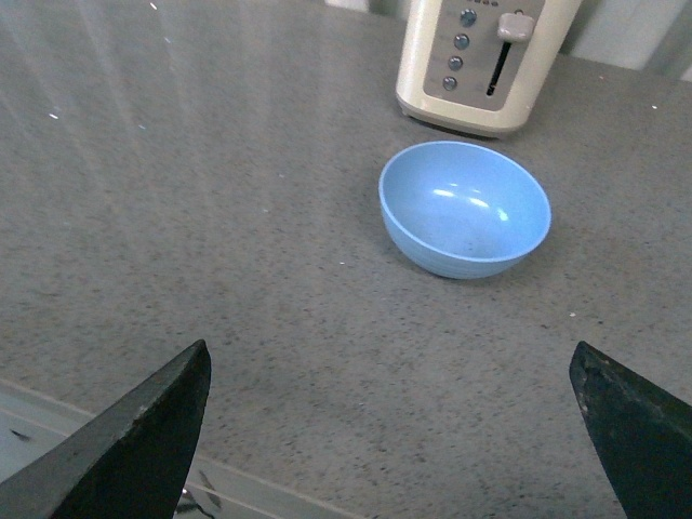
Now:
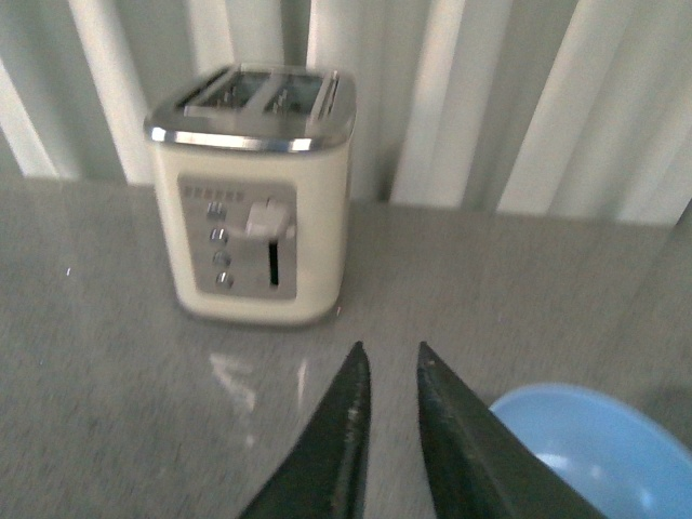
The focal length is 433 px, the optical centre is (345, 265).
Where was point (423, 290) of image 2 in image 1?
[596, 133]
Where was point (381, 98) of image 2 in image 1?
out of view
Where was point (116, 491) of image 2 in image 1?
[369, 210]
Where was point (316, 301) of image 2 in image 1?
[513, 116]
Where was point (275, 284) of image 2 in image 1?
[489, 94]
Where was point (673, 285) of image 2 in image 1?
out of view
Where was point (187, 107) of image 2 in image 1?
out of view
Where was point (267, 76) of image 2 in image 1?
out of view
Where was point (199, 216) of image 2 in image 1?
[452, 19]
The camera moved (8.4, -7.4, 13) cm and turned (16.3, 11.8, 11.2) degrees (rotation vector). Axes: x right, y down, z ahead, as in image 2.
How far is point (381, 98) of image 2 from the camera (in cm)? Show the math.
Same point in image 1: out of view, so can't triangulate
Estimated depth ≈ 56.5 cm
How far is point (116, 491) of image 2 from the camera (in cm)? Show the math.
Same point in image 1: (369, 210)
Lens distortion: small
Corrected for the turn = (369, 210) rotated by (-16.3, -11.8, -11.2) degrees = (280, 339)
Disparity in x = 280 - 116 = 164 px
Pixels from centre = 280 - 345 = -65 px
Depth = (focal length × move right - pixels from centre × move ahead) / disparity = (433 × 8.4 - (-65) × 13) / 164 = (3637.2 - (-845)) / 164 = 4482.2 / 164 = 27.3 cm
